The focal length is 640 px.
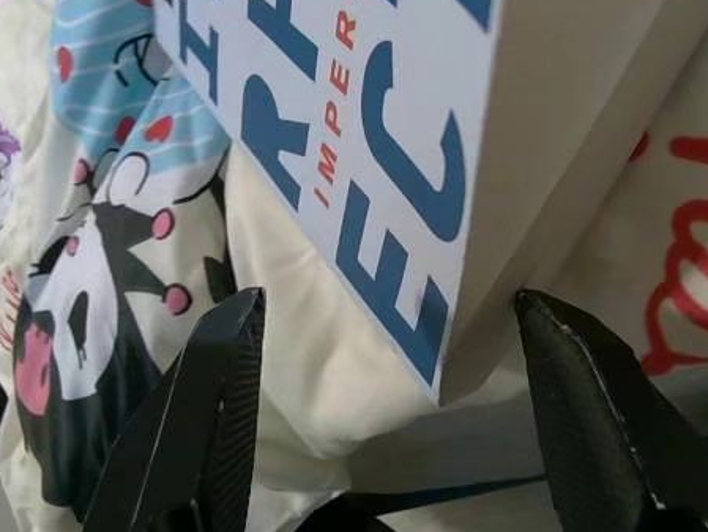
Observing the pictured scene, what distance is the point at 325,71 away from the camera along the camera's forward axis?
11.9 centimetres

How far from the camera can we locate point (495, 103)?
0.079 meters

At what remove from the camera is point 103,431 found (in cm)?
24.2

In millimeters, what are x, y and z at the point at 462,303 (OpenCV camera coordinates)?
(17, 6, 103)

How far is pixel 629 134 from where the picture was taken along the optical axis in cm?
10.0

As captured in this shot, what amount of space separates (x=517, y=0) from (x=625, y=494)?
56 millimetres

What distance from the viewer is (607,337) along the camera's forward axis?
9.0cm

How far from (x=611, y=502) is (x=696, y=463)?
0.011 meters

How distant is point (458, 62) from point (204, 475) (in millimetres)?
58

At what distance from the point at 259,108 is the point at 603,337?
98 mm

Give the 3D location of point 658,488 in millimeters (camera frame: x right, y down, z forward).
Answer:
(32, 23, 70)

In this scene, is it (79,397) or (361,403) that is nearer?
(361,403)

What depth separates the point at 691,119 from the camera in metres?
0.104

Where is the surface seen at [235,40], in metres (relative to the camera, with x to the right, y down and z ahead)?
(-0.029, -0.055, 0.155)

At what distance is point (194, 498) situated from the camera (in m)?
0.068

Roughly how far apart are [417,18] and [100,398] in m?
0.202

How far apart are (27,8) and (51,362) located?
319mm

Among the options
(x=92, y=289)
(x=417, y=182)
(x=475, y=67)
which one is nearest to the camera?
(x=475, y=67)

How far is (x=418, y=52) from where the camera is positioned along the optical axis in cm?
9.0

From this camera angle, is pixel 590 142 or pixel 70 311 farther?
pixel 70 311

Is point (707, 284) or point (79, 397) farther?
point (79, 397)

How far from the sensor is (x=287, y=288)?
0.184 meters

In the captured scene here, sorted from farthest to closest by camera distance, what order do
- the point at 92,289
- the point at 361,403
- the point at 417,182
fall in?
the point at 92,289 > the point at 361,403 > the point at 417,182
